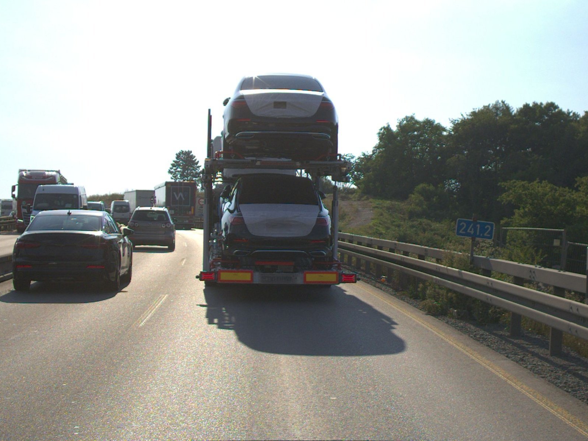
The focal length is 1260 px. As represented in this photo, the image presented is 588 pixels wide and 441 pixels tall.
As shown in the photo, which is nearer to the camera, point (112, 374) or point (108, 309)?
point (112, 374)

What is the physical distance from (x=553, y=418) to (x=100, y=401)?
11.4 ft

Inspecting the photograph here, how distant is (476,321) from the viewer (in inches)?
689

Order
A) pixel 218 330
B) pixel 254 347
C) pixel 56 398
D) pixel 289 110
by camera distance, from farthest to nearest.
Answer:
pixel 289 110
pixel 218 330
pixel 254 347
pixel 56 398

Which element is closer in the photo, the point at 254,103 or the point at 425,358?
the point at 425,358

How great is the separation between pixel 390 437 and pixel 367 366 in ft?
12.0

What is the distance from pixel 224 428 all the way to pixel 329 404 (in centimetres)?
138

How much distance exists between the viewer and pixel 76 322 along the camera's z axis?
54.0ft

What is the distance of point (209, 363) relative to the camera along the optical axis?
12.2 metres

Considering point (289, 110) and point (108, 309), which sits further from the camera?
point (289, 110)

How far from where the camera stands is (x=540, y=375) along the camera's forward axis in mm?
11788

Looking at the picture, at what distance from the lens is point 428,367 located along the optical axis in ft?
39.9

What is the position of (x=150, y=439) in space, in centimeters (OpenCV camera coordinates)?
(-94, 143, 827)

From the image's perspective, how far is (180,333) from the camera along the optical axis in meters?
15.1

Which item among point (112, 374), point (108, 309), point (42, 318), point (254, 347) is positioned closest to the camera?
point (112, 374)

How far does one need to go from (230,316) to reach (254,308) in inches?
67.3

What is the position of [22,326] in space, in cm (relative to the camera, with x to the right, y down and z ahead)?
(-343, 132, 1592)

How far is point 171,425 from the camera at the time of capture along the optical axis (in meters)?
8.65

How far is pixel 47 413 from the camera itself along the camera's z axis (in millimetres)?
9168

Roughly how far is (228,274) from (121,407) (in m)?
10.1

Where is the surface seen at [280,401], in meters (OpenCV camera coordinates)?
(-0.11, 1.42, 9.93)

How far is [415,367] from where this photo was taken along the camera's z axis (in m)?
12.1

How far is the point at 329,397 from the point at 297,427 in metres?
1.59
